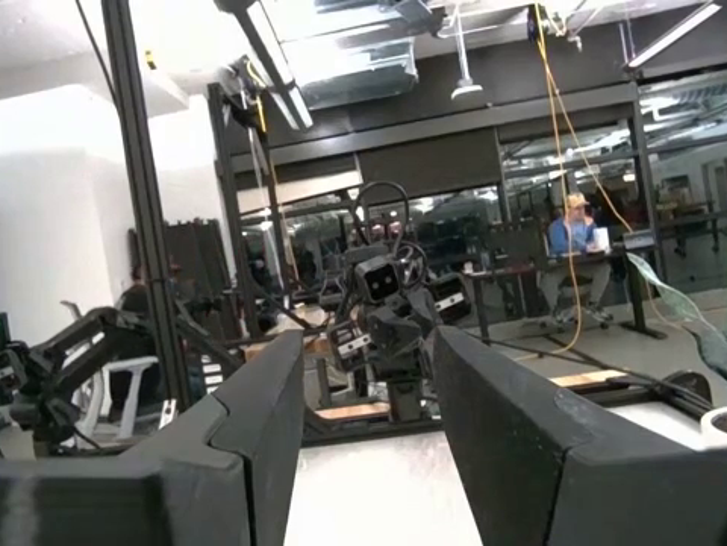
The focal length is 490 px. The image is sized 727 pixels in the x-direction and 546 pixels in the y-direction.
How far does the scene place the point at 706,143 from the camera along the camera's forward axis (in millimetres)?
4354

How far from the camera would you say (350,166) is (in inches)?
179.49

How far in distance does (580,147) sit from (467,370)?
191.22 inches

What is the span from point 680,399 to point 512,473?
2.485ft

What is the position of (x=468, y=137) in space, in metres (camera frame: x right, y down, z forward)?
(0.932, -1.212, 4.489)

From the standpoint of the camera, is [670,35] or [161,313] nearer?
[161,313]

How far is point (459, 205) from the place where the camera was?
4.41 metres

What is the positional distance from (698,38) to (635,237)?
174.4 cm

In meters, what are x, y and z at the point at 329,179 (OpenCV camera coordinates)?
(-0.322, -0.861, 4.573)

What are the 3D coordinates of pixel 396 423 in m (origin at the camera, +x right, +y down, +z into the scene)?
(0.049, 0.232, 0.771)

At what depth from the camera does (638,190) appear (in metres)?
4.40

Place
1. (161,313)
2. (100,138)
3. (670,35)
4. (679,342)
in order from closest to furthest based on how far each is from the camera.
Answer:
(161,313), (679,342), (100,138), (670,35)

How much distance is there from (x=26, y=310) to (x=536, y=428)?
452.6 cm

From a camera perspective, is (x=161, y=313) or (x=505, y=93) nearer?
(x=161, y=313)

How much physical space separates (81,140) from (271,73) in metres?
1.65

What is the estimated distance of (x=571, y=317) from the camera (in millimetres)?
4126

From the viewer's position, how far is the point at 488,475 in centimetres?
8.2

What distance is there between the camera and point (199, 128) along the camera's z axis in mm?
4015

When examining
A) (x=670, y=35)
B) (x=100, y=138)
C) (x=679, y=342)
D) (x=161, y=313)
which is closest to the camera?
(x=161, y=313)

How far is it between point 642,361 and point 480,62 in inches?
111.56

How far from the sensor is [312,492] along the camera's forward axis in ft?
2.00

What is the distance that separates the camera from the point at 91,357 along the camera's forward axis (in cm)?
75.7

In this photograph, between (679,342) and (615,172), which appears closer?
(679,342)
